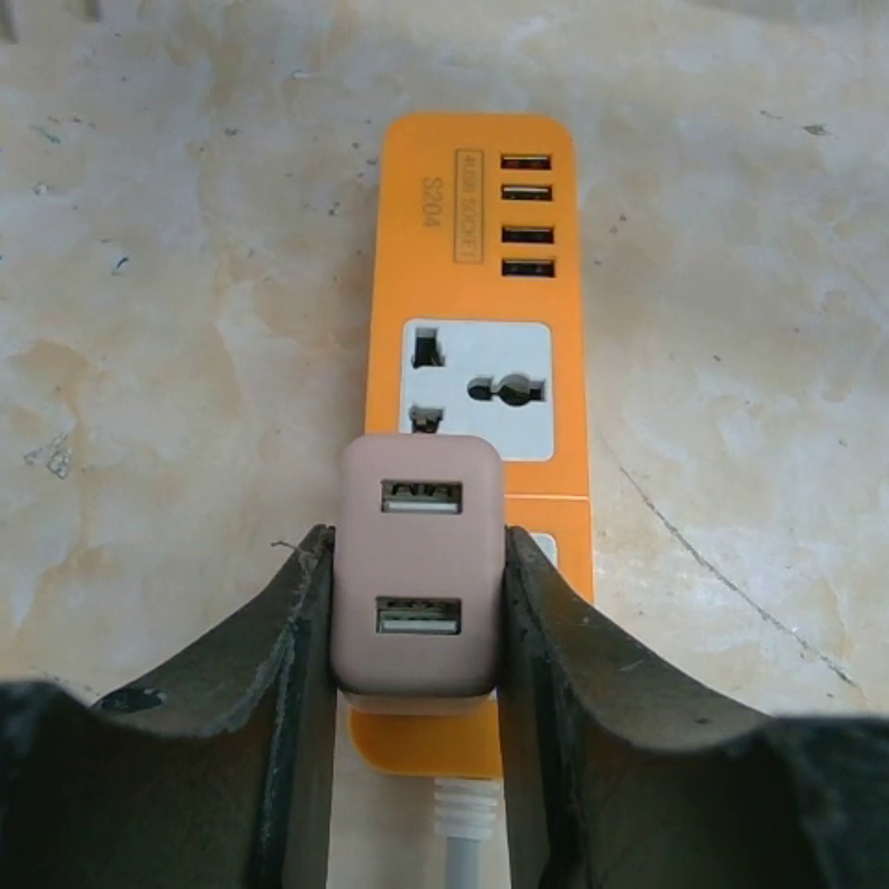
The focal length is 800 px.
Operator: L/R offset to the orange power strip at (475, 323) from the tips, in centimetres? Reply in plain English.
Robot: For the orange power strip at (475, 323): 1.2 centimetres to the right.
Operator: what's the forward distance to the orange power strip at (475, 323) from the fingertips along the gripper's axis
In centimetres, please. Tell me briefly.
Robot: About 5.9 centimetres, forward only.
